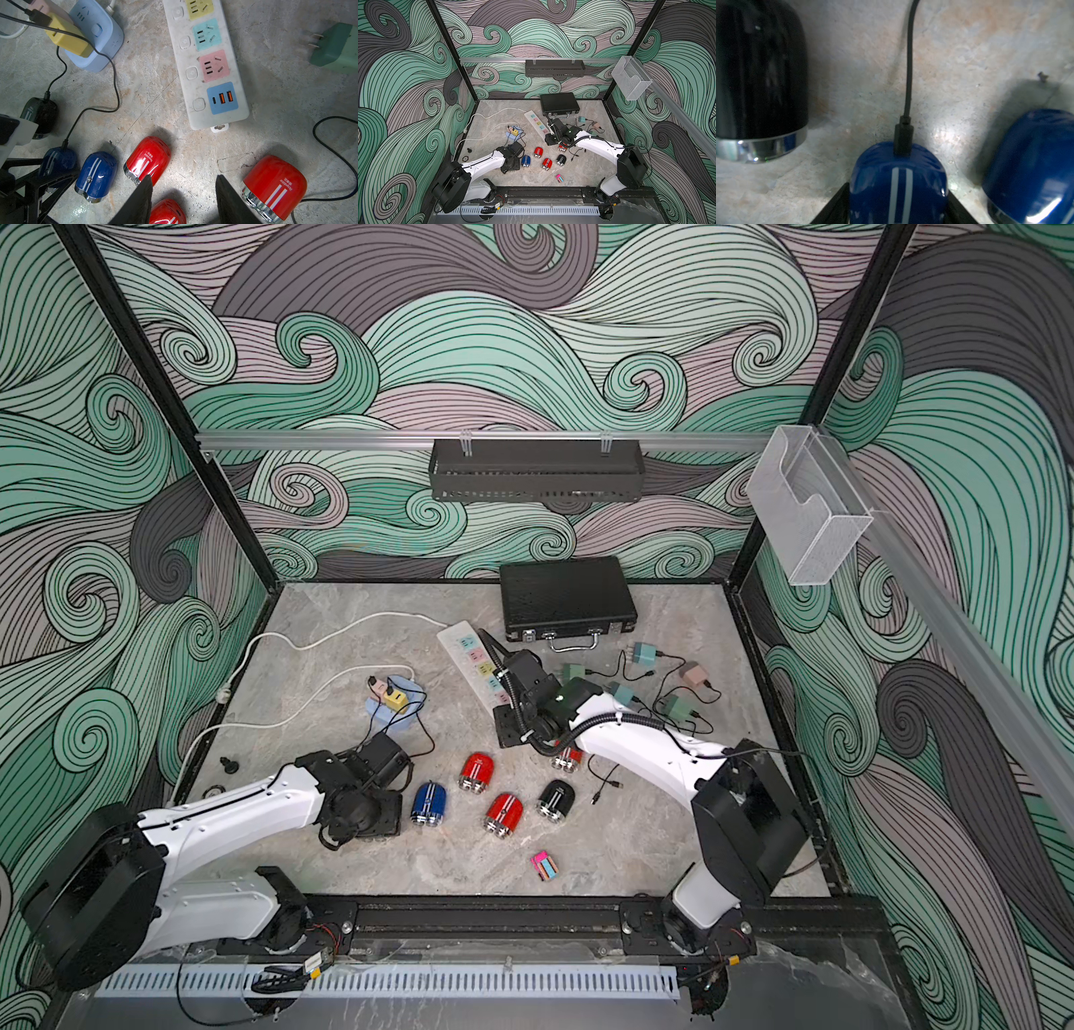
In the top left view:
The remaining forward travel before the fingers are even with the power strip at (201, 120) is 3 in.
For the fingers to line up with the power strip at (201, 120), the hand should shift 1 in right.
